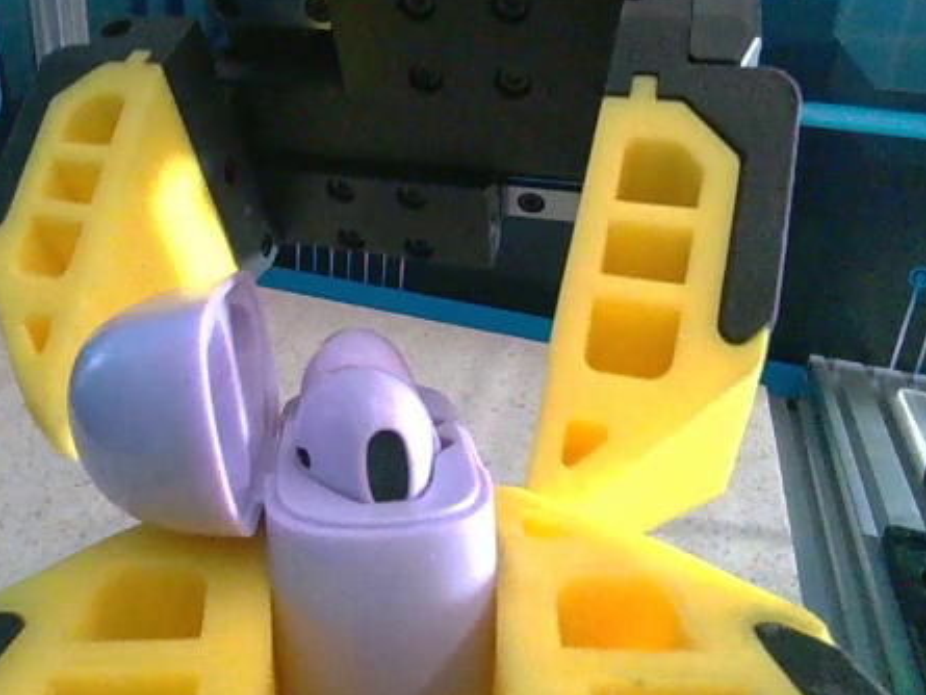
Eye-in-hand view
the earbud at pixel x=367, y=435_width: 0.5 inches
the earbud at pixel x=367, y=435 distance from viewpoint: 2.6 inches
